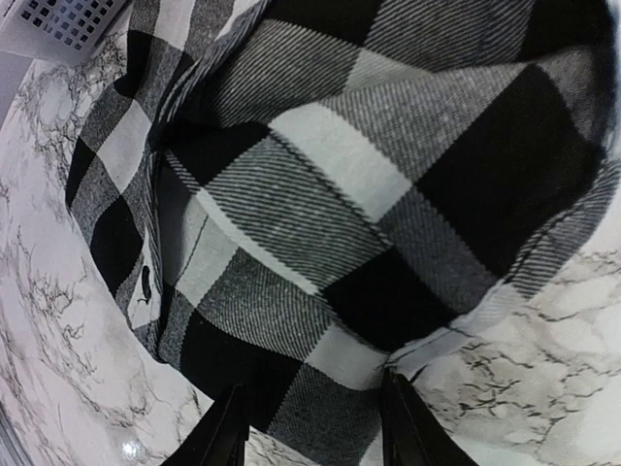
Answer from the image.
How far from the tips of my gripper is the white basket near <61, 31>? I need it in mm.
It's 334 mm.
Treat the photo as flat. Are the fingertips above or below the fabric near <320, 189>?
The fingertips appear below the fabric near <320, 189> in the photo.
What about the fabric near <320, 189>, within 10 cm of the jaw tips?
yes
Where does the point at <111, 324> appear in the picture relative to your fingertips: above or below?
In the picture, the point at <111, 324> is above the fingertips.
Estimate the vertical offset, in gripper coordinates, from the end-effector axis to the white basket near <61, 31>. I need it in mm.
You'd move 157 mm up.
